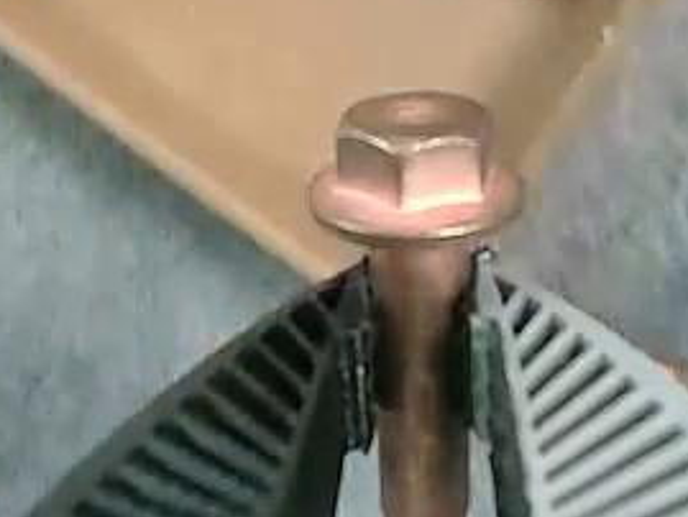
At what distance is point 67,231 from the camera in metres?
0.328

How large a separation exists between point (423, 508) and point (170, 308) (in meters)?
0.195

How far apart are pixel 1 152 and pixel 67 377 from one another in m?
0.065

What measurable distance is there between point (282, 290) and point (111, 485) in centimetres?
21.0

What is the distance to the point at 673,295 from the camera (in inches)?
10.77

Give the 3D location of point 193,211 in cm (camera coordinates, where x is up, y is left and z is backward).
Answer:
(1.3, 4.0, -31.5)

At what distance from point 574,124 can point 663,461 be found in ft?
0.637

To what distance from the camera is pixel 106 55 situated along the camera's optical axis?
0.984ft

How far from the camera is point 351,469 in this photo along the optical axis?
11.88 inches

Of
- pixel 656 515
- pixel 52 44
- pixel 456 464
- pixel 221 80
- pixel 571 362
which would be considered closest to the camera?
pixel 656 515

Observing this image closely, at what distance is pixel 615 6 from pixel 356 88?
2.73 inches

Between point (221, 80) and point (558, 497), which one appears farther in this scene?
point (221, 80)

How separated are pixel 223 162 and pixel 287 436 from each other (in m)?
0.178

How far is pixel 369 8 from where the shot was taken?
0.966ft

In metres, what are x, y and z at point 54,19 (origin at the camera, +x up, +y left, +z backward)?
(0.061, 0.073, -0.296)

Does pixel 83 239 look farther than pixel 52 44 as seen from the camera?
Yes

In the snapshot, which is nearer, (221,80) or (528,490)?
(528,490)

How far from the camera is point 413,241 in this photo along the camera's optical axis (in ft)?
0.361

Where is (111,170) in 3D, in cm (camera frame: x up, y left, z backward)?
(2.4, 6.3, -32.3)

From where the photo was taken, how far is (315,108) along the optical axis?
30.0 cm

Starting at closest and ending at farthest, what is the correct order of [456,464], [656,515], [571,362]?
[656,515] → [571,362] → [456,464]

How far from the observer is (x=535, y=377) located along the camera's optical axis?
0.107m

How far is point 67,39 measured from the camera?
0.288m
